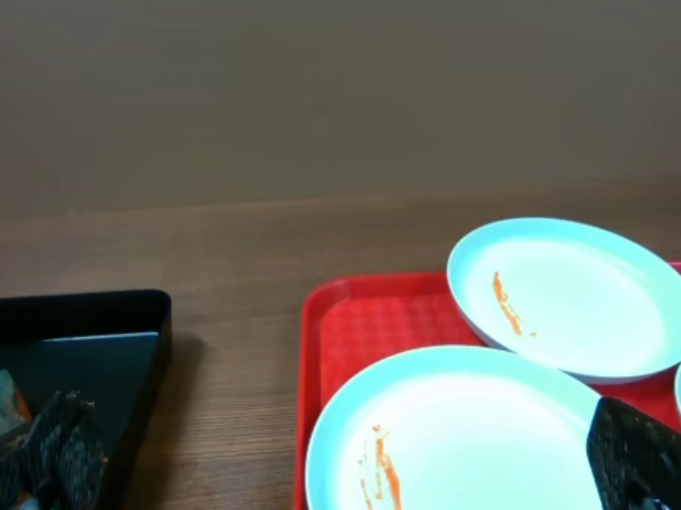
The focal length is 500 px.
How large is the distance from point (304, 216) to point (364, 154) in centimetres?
10.6

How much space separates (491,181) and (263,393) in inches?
16.76

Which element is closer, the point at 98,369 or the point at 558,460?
the point at 558,460

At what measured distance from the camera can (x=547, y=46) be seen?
0.55 metres

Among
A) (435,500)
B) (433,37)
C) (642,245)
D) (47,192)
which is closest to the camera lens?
(435,500)

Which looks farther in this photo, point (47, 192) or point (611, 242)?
point (47, 192)

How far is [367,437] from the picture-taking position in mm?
292

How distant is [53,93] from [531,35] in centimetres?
52.7

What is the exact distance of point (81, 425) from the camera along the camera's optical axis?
88mm

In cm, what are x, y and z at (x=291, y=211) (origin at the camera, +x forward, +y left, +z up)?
(58.3, 5.8, 5.1)

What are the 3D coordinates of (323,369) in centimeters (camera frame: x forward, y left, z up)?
(35.0, 1.2, -8.1)

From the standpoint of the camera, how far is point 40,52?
0.51m

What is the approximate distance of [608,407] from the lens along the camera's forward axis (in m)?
0.09

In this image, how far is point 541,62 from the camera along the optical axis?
0.56 metres

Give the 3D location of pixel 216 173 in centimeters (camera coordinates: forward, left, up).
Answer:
(59.3, 14.9, 9.8)

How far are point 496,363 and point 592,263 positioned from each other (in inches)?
6.49

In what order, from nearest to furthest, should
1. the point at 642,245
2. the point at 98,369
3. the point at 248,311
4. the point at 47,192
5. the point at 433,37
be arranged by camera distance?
the point at 98,369, the point at 248,311, the point at 642,245, the point at 433,37, the point at 47,192

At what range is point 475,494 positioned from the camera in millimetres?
261

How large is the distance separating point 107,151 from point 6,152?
11.2 cm

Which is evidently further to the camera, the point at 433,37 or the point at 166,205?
the point at 166,205

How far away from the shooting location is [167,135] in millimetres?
565

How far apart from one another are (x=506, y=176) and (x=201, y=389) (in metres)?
0.46

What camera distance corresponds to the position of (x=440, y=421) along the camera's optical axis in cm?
30.2
